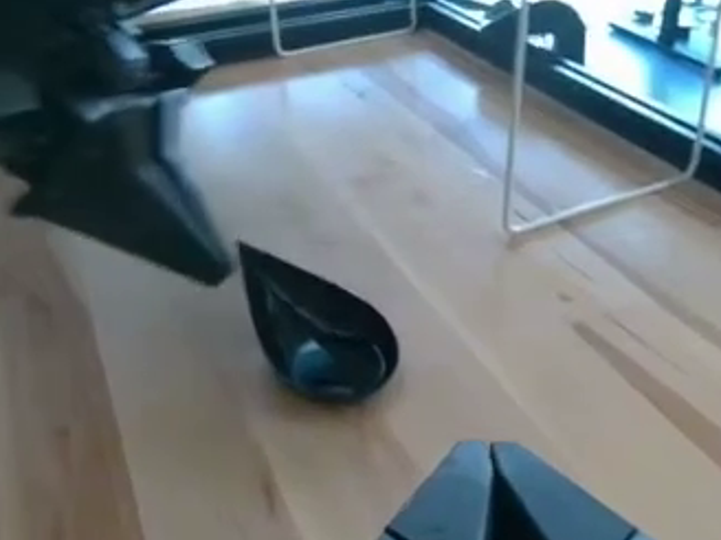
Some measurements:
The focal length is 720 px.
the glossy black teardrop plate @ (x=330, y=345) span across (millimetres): 43
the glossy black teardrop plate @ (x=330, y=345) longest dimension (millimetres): 64
